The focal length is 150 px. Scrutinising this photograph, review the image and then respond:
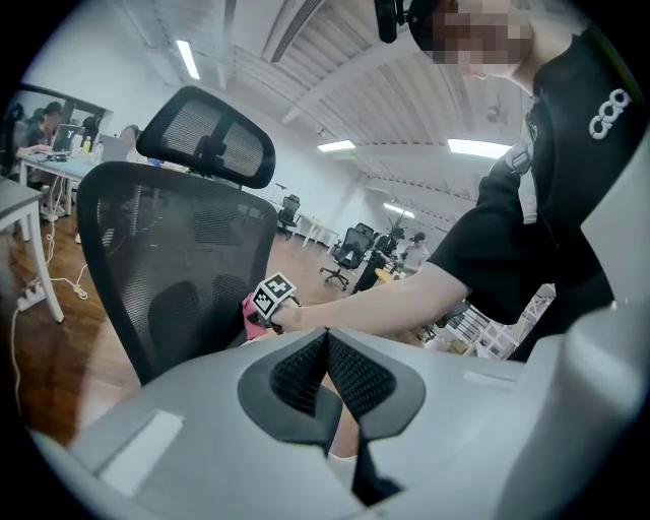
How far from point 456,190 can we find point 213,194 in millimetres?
3828

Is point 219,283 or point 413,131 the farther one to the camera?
point 413,131

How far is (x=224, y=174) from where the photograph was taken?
0.30 m

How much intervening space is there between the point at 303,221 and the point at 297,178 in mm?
1211

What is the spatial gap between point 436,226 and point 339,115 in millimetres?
3772

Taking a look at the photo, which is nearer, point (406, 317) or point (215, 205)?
point (406, 317)

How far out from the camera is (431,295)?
23.9 cm

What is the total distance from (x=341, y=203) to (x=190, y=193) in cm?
457.3

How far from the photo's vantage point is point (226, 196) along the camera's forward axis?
32.0cm

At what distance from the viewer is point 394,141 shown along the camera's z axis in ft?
7.54

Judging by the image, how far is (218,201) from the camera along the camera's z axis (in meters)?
0.30

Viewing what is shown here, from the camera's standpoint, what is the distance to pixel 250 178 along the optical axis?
351 millimetres

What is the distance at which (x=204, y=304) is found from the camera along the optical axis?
0.30m

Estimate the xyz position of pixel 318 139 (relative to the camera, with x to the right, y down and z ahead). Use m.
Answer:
(-0.232, -3.004, 3.399)

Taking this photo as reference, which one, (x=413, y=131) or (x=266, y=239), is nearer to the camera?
(x=266, y=239)

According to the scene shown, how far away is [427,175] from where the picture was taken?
2670mm

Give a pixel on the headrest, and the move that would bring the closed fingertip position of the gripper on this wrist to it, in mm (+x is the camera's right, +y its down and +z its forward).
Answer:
[208, 137], offset (-253, -298, 111)

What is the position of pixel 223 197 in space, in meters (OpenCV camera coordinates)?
(-0.247, -0.140, 0.313)
